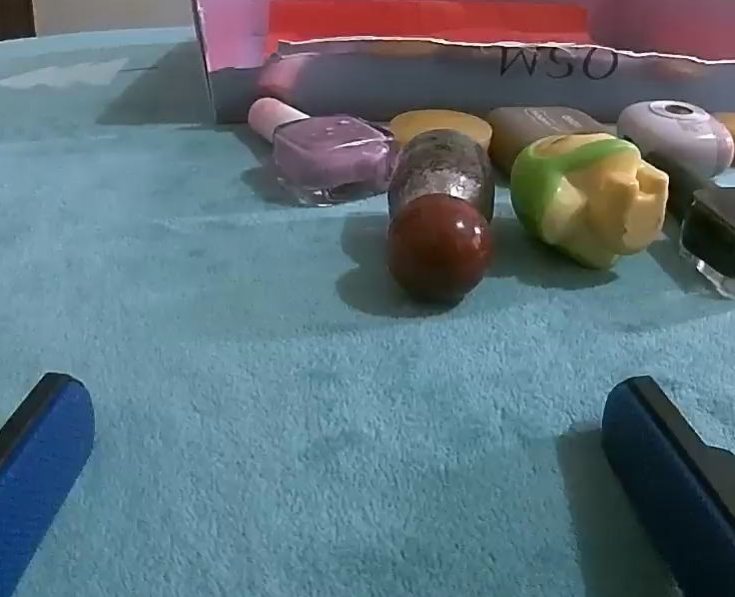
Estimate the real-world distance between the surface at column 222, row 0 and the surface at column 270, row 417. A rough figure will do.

about 0.26m

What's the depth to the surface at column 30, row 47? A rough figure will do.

about 0.44m

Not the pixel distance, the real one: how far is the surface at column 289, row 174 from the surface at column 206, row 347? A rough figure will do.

about 0.09m

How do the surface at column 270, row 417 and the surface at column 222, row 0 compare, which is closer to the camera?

the surface at column 270, row 417

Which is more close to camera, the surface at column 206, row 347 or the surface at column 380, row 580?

the surface at column 380, row 580

